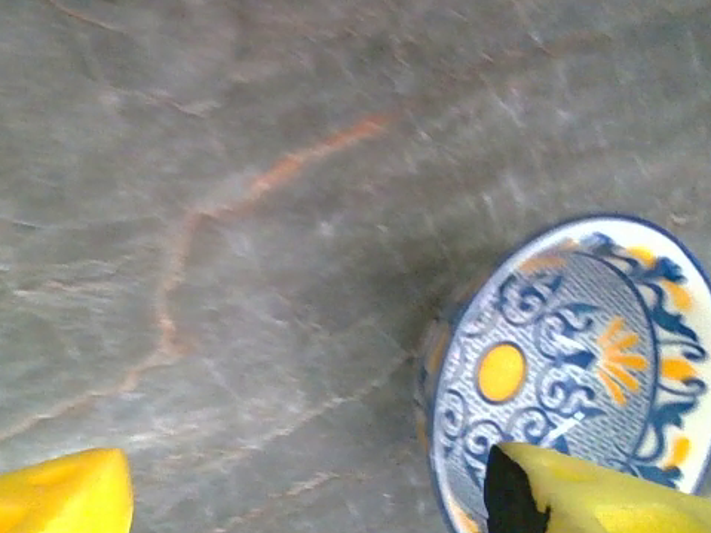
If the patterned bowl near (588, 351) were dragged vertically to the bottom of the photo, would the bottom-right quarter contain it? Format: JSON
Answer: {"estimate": "yes"}
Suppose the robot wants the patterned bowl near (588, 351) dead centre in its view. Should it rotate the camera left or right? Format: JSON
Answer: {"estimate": "right"}
